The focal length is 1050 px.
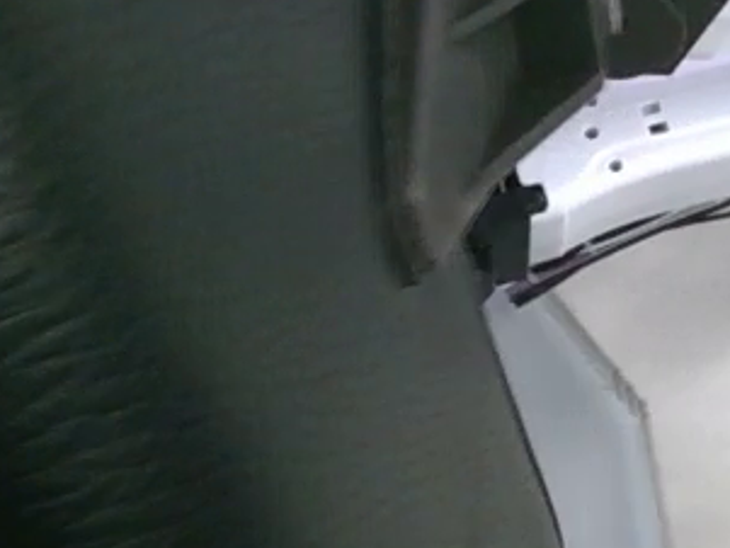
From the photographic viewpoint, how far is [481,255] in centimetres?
46.2

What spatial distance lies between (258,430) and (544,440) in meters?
0.706

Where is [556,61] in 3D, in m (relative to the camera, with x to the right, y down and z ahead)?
(0.035, -0.039, 0.189)

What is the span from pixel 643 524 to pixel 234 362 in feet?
2.827

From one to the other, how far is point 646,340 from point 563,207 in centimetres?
71.7

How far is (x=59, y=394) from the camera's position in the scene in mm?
83

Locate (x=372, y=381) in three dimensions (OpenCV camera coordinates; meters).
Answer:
(0.001, 0.012, 0.121)

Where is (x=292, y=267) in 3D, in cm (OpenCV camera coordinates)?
(-0.7, -0.1, 10.8)

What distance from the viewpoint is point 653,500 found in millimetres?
936

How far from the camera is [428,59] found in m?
0.144

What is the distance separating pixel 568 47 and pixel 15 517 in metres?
0.137

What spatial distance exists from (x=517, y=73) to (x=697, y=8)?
161 millimetres

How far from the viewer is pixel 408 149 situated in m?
0.136

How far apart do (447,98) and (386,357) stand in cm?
4.5

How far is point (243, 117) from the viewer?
10.5 centimetres

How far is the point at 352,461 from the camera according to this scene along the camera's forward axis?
0.113 m

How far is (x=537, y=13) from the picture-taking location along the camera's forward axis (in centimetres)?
18.8

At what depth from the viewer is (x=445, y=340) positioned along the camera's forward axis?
5.72 inches
